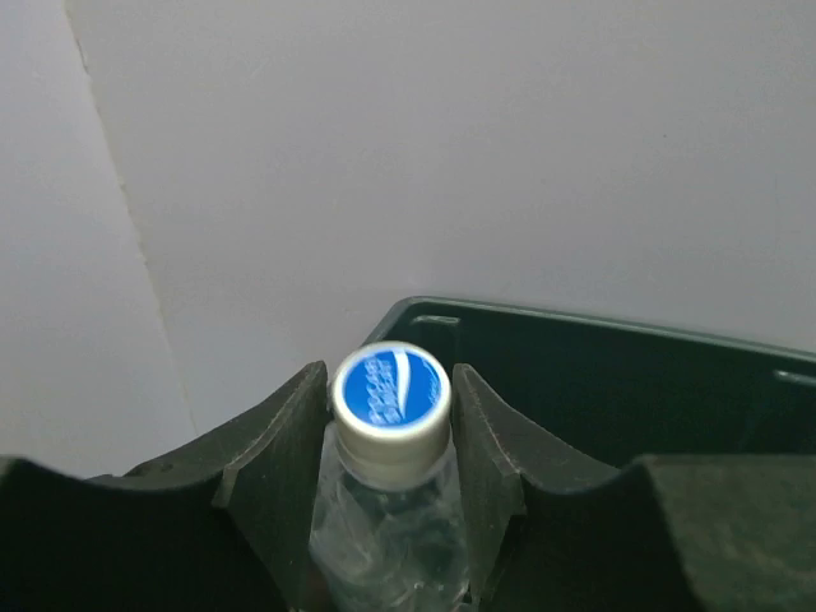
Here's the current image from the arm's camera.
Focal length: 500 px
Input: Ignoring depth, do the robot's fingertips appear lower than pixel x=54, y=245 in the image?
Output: Yes
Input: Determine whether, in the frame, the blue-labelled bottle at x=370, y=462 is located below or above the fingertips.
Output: Below
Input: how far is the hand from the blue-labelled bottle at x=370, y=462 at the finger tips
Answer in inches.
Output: Approximately 1.2 inches
